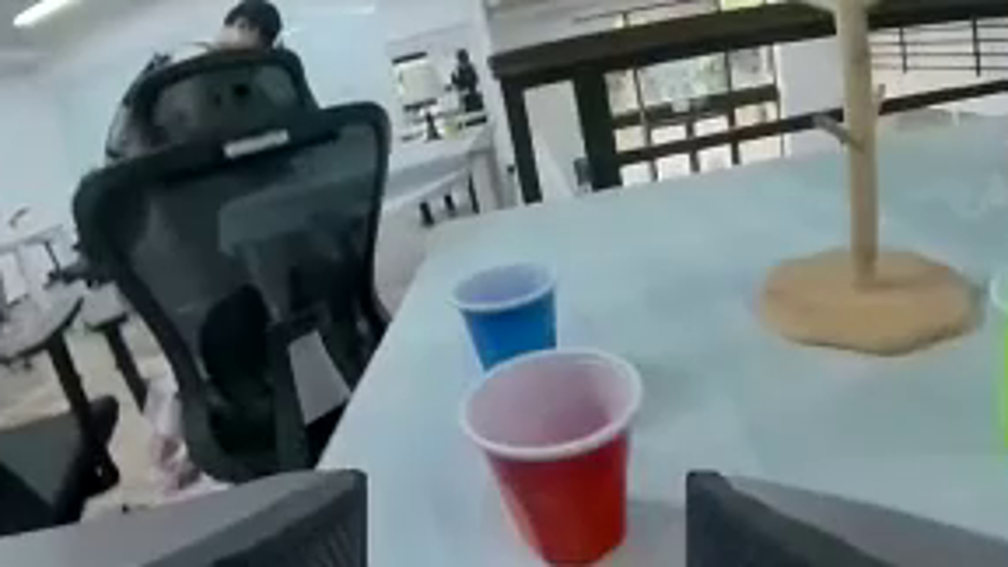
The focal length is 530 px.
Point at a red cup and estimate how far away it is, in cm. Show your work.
Pixel: (551, 418)
Edge pixels: (551, 351), (551, 561)
Size in pixels = 561 - 351 = 210 px
True size ~ 9.9 cm
Depth = focal length * true size / size in pixels = 530 * 9.9 / 210 = 25.0 cm
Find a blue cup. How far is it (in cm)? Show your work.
Pixel: (505, 306)
Edge pixels: (468, 325), (554, 296)
Size in pixels = sqrt((554 - 468)**2 + (325 - 296)**2) = 91 px
True size ~ 6.1 cm
Depth = focal length * true size / size in pixels = 530 * 6.1 / 91 = 35.5 cm
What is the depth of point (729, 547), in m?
0.09
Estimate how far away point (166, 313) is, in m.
0.77
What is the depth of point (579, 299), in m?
0.49
